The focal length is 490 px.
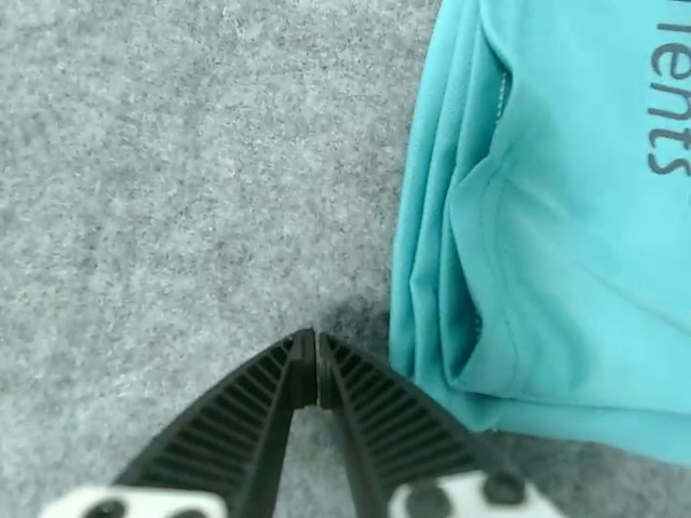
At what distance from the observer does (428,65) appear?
0.145 meters

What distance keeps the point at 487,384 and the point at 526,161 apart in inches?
2.43

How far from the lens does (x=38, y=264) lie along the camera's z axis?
0.147 meters

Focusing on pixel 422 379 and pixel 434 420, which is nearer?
pixel 434 420

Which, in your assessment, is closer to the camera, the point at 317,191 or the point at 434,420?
the point at 434,420

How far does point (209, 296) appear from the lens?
0.151m

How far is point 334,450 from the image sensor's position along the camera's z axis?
15.1 cm

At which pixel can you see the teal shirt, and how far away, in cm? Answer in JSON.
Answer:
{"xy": [561, 216], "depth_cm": 13.4}

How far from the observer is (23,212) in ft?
0.485

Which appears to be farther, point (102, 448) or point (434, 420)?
point (102, 448)

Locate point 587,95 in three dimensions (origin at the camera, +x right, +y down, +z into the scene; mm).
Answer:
(71, -45, 140)

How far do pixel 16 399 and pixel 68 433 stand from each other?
0.70 inches

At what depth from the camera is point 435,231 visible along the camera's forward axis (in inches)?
5.18

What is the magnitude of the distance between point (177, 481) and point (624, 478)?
12.8cm

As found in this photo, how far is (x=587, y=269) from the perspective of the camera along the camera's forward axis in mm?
132

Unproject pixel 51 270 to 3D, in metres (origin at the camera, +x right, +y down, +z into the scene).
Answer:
(-0.085, 0.005, 0.147)

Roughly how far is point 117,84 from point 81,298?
2.61 inches

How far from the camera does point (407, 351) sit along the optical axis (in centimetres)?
13.0
